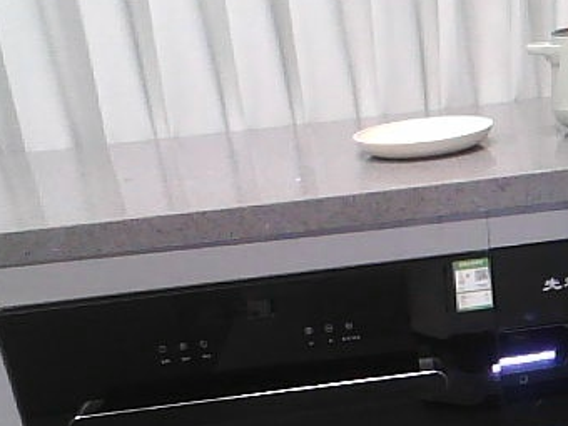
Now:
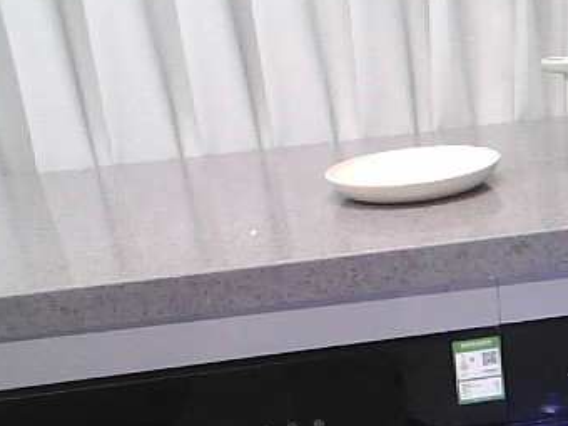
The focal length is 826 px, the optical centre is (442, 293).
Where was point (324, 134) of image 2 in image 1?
[349, 111]
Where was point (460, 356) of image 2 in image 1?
[458, 273]
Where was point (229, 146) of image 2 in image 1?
[269, 121]
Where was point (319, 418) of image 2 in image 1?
[349, 321]
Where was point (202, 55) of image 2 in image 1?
[247, 45]
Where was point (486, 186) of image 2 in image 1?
[481, 146]
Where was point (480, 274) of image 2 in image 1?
[473, 208]
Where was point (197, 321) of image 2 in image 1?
[258, 242]
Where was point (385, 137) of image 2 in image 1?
[400, 115]
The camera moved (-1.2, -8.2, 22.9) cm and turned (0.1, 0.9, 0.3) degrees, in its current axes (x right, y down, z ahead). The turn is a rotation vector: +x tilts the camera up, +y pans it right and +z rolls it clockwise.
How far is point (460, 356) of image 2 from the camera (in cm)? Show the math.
In image 1: (458, 273)
Lens distortion: small
Corrected for the turn = (458, 273) rotated by (-0.1, -0.9, -0.3) degrees = (445, 274)
Disparity in y = 274 - 356 = -82 px
Pixels from centre = 274 - 293 = -19 px
Depth = (focal length * move down - pixels from centre * move ahead) / disparity = (826 * (-8.2) - (-19) * 22.9) / (-82) = (-6773.2 - (-435.1)) / (-82) = -6338.1 / (-82) = 77.3 cm
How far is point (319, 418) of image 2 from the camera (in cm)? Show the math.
In image 1: (349, 321)
Lens distortion: small
Corrected for the turn = (349, 321) rotated by (-0.1, -0.9, -0.3) degrees = (336, 323)
Disparity in y = 323 - 418 = -95 px
Pixels from centre = 323 - 293 = 30 px
Depth = (focal length * move down - pixels from centre * move ahead) / disparity = (826 * (-8.2) - 30 * 22.9) / (-95) = (-6773.2 - 687) / (-95) = -7460.2 / (-95) = 78.5 cm
